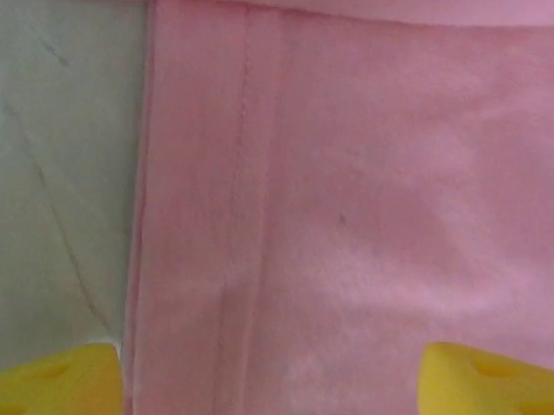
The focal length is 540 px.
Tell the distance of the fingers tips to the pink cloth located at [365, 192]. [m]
0.043
